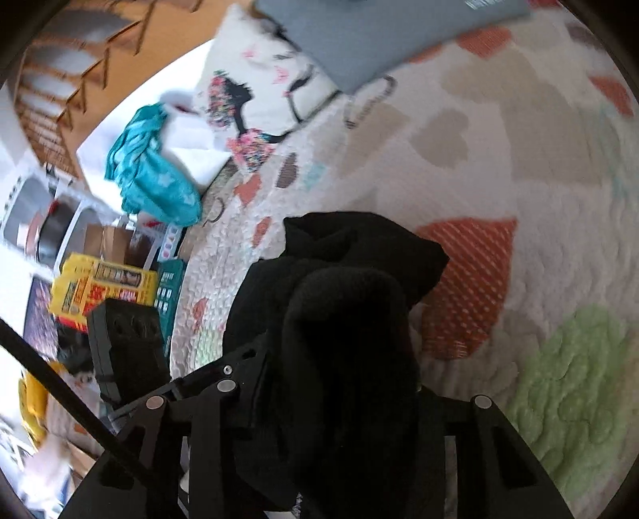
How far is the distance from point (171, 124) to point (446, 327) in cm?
90.9

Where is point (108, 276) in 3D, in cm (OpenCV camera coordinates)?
(-65.8, 0.3, 57.3)

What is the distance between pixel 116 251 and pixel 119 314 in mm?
938

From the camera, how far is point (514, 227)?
112 mm

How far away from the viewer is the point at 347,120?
32.4 cm

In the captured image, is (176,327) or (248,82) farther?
(176,327)

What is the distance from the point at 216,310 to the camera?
47.8 cm

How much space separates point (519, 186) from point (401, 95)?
20.8 cm

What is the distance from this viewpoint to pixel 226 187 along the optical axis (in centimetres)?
69.0

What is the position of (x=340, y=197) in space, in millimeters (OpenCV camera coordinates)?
(27, -88, 269)

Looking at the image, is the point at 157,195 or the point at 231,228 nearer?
the point at 231,228

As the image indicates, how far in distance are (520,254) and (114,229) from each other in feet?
3.995

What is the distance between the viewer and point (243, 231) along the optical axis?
20.29 inches

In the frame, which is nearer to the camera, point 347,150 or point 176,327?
point 347,150

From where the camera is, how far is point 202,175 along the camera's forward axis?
71.2 centimetres

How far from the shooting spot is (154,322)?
0.205 m

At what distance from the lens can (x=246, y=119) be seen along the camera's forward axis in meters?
0.444
